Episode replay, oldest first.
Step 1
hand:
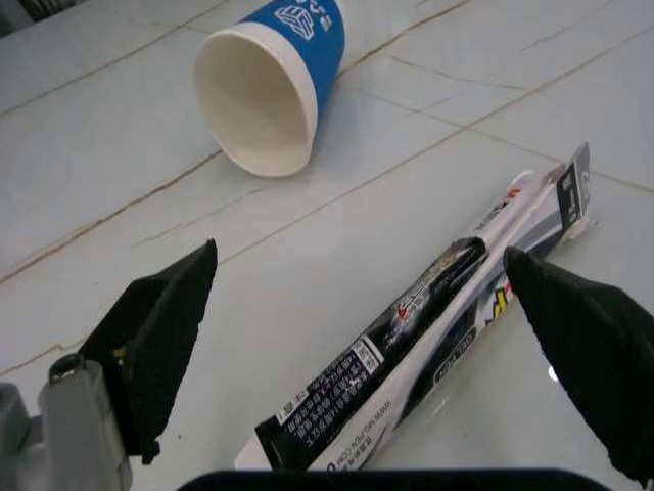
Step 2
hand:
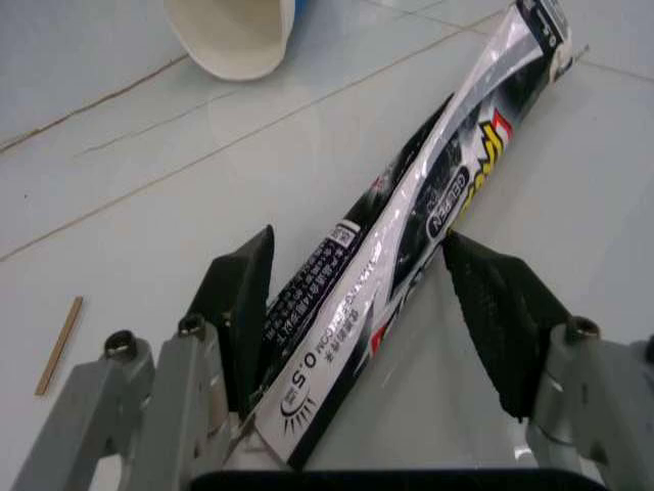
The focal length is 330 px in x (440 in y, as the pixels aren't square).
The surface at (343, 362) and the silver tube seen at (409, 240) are 42 mm apart.
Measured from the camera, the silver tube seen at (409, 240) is 126 mm away.
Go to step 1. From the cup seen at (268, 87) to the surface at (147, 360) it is 200 mm.
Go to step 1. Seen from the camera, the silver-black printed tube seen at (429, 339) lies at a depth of 137 mm.
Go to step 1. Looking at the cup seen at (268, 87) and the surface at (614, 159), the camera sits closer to the surface at (614, 159).
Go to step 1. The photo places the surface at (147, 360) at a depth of 76 mm.
